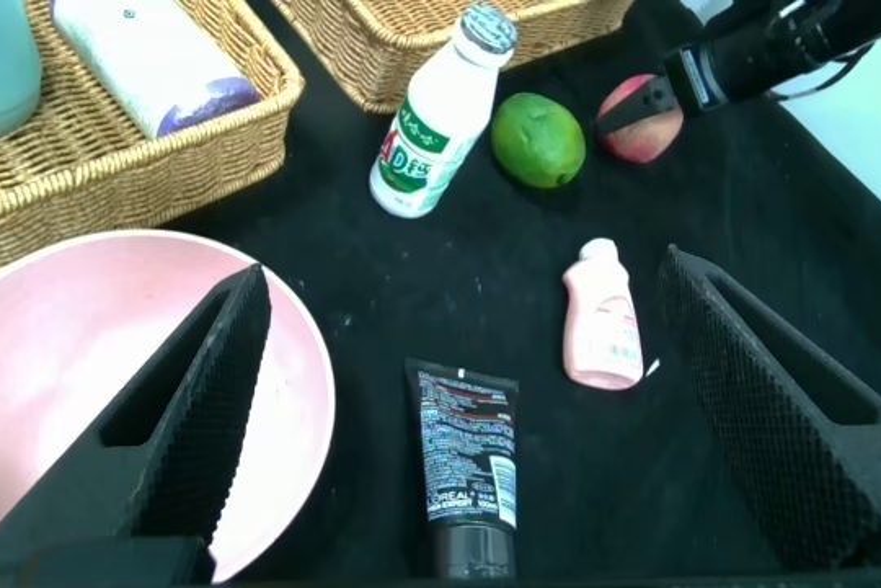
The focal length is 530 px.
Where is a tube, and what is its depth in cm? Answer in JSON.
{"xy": [462, 466], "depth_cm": 27.2}
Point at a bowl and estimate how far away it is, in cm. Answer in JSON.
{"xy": [56, 342], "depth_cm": 23.3}
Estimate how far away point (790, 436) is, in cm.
7.9
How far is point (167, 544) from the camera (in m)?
0.06
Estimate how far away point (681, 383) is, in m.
0.39
